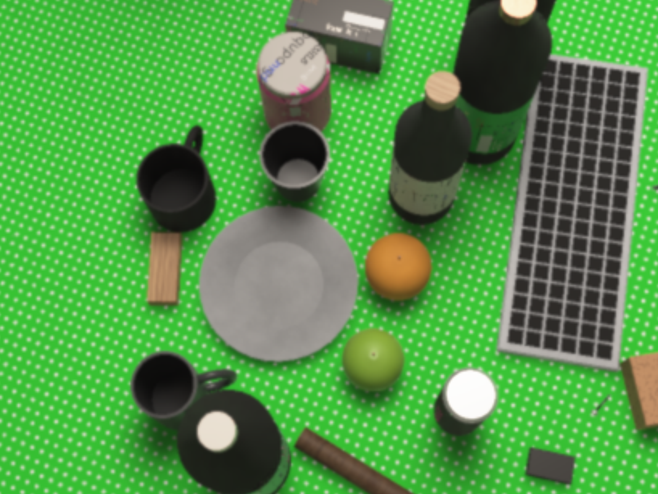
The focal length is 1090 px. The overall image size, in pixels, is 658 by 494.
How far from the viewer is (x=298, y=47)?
1152 mm

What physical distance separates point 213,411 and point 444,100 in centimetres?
33.5

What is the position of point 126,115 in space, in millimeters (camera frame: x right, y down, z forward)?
(-241, -157, 1281)

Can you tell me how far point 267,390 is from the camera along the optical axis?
119.2 centimetres

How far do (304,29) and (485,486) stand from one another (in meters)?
0.538

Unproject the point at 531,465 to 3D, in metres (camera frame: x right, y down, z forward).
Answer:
(0.212, 0.228, 1.152)

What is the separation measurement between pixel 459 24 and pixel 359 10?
0.144m

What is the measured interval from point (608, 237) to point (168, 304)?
49.5 centimetres

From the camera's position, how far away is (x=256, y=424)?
3.036 ft

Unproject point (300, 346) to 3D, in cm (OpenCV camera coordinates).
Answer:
(-3.2, 10.9, 119.0)

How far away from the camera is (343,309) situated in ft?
3.934

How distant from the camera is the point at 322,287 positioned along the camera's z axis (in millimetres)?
1218

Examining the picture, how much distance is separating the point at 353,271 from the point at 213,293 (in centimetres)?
15.8

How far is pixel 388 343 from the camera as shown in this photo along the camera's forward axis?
3.763 ft

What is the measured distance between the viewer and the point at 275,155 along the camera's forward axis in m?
1.222

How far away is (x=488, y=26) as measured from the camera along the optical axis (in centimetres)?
100.4

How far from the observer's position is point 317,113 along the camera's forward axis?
1204mm
